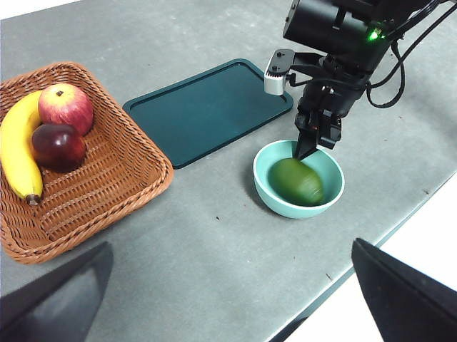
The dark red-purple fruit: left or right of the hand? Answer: Left.
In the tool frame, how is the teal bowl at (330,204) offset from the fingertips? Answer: Right: 11.7cm, down: 10.7cm, forward: 25.5cm.
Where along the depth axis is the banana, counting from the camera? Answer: 40.8cm.
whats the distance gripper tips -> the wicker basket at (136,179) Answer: 35.6cm.
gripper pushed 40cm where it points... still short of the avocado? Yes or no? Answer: No.
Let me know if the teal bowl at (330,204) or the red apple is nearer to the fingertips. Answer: The teal bowl.
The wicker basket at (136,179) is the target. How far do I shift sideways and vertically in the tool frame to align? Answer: Left: 13.6cm, down: 9.7cm.
